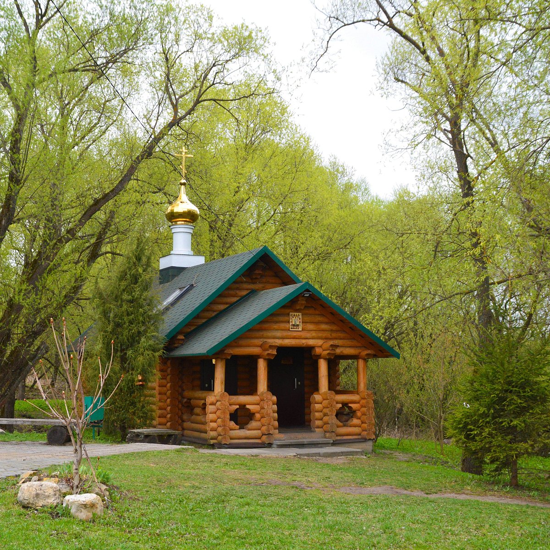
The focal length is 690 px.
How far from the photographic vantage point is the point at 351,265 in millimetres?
27906

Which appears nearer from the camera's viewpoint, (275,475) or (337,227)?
(275,475)

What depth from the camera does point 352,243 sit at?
2925 cm

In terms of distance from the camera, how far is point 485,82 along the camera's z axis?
1155 centimetres

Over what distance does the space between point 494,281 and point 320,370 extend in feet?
15.1

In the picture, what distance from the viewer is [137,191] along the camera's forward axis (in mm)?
22141

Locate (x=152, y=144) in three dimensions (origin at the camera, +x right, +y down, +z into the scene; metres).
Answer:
(-3.56, -3.79, 20.06)

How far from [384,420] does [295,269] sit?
7.04 meters

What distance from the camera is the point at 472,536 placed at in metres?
8.23

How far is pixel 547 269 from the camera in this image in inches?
406

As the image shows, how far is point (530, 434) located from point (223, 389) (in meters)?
6.51

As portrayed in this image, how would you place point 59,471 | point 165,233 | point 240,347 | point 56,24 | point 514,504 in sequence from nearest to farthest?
point 59,471
point 514,504
point 240,347
point 56,24
point 165,233

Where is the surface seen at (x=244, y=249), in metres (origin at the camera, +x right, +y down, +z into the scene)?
(-1.22, -1.02, 27.72)

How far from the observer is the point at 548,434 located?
44.2ft

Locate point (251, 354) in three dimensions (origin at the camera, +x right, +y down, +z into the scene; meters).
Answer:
(-0.55, 1.84, 15.95)

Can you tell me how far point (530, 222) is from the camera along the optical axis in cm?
1120

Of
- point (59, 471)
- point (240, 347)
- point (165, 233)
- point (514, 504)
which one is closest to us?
point (59, 471)

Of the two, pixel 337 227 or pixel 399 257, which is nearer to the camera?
pixel 399 257

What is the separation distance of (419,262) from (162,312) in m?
6.43

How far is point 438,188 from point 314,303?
471 centimetres

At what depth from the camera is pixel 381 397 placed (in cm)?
2325

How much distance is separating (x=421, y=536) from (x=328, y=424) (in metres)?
8.67
